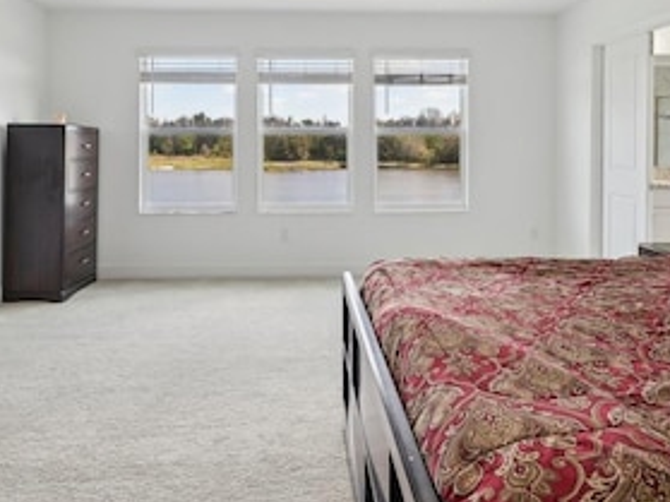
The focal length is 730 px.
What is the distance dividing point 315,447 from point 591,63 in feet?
13.9

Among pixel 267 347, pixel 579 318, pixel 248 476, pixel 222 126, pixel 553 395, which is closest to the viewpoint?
pixel 553 395

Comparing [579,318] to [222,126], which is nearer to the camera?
[579,318]

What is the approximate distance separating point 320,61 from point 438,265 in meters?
4.08

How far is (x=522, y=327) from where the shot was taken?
206 cm

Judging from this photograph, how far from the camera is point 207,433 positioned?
3.20m

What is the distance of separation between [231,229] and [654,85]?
3.75 metres

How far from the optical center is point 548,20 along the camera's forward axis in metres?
6.62

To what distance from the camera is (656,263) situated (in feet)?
9.99

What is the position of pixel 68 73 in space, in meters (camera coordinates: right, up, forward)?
(-2.39, 1.61, 6.38)

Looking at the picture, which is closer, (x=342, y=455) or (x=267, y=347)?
(x=342, y=455)

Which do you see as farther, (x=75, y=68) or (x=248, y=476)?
(x=75, y=68)

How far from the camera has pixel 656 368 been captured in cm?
172

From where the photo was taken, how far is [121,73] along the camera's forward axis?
6.40 metres

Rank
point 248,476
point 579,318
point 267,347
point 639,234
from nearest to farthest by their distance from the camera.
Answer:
point 579,318, point 248,476, point 267,347, point 639,234

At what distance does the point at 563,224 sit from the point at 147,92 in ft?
13.0

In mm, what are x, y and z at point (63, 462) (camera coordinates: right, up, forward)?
(-1039, -788, 2929)

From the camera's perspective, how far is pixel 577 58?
20.2ft

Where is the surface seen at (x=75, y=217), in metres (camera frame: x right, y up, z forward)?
(-2.06, 0.29, 5.81)

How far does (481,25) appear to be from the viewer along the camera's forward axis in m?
6.56

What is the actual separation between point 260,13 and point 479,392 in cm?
549

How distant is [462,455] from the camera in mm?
1295

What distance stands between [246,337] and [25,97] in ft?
9.70
